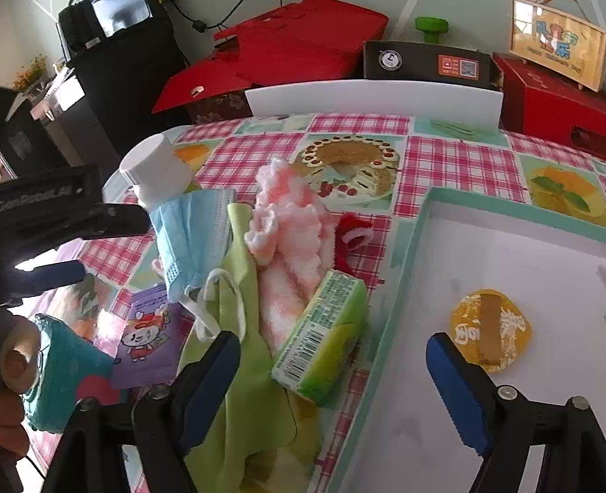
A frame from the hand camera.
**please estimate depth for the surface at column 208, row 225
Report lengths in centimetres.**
Roughly 19.9 centimetres

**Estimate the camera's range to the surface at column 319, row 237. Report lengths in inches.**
Roughly 6.6 inches

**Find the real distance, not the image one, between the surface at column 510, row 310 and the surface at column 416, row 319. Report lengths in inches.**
Roughly 2.3 inches

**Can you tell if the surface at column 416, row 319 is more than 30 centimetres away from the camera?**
No

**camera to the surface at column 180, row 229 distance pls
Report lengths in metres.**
Roughly 0.187 metres

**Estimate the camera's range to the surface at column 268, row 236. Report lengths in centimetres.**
Roughly 15.8 centimetres

